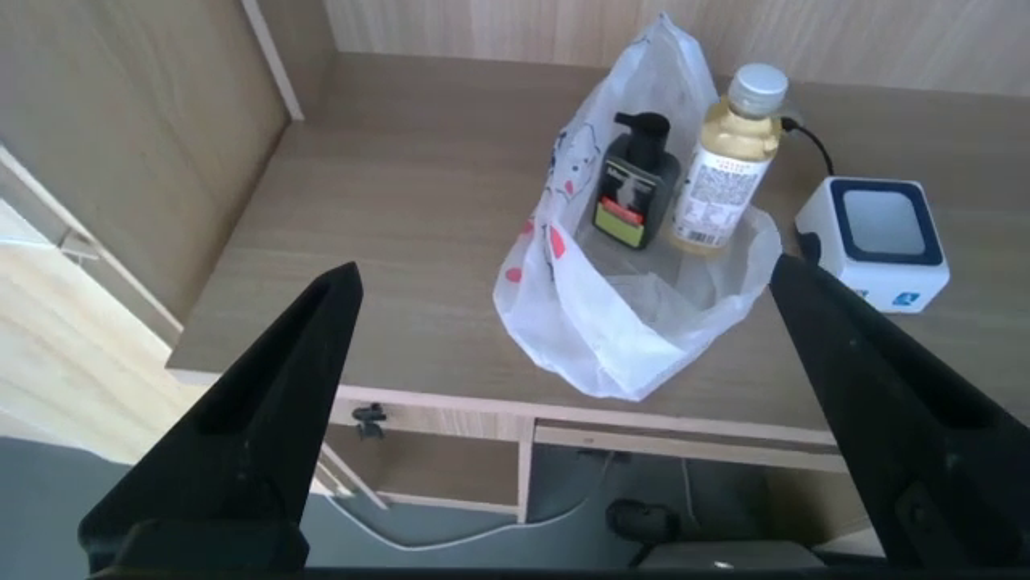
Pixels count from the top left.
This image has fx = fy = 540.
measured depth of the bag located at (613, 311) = 38cm
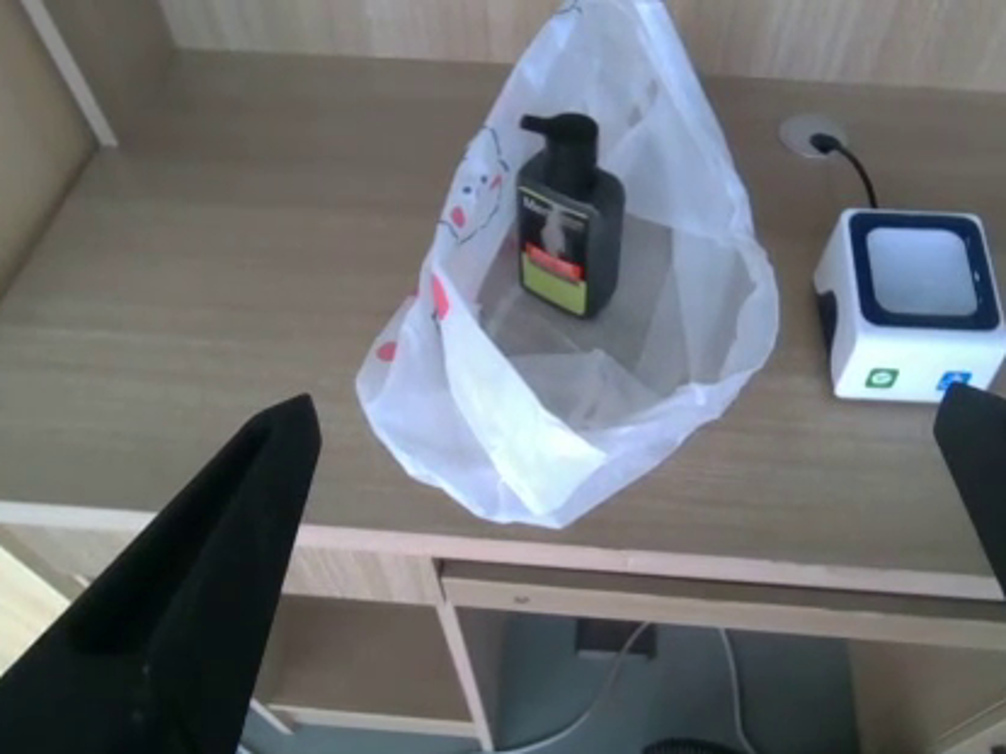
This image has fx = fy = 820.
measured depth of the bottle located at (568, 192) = 47cm
